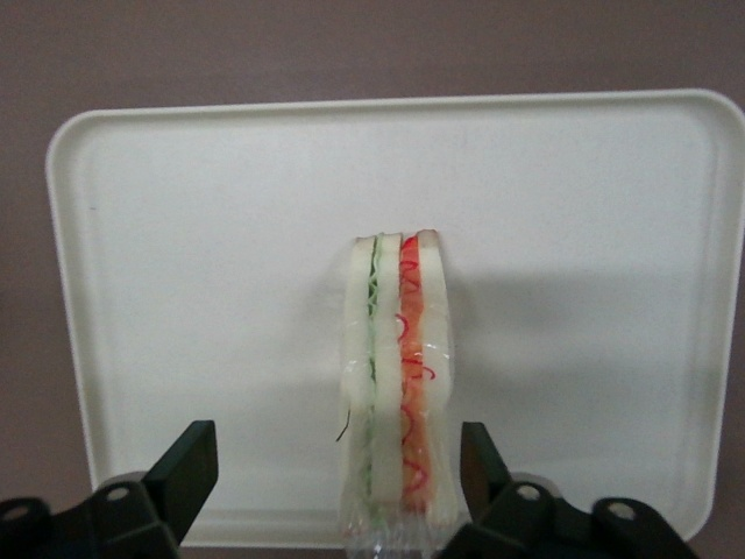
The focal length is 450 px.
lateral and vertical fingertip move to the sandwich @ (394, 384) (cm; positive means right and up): +2.0, +0.2
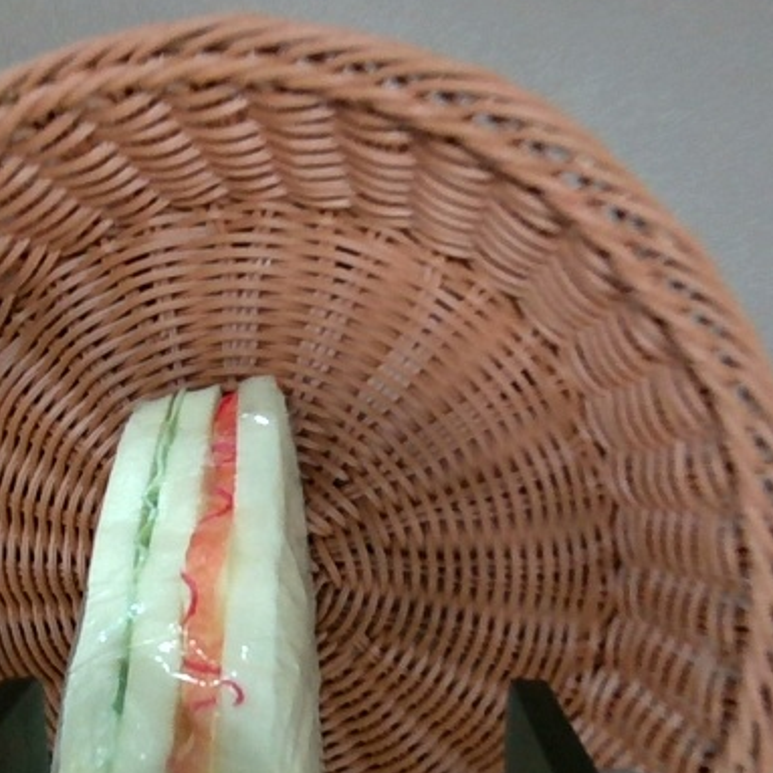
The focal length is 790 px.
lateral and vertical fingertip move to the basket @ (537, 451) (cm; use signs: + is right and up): +7.1, +3.7
